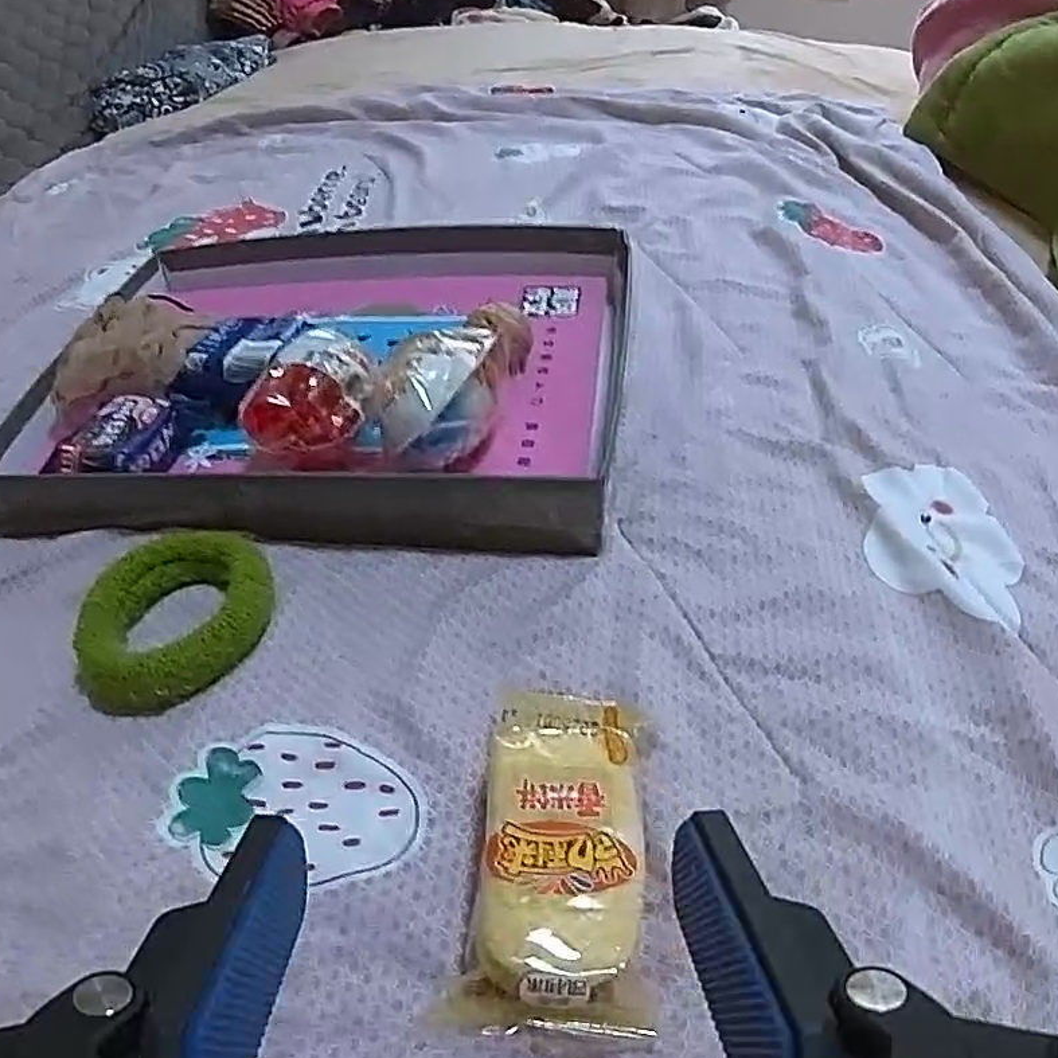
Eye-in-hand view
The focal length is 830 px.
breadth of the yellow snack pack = 4 cm
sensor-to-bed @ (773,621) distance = 27 cm
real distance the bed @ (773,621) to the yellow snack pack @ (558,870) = 13 cm
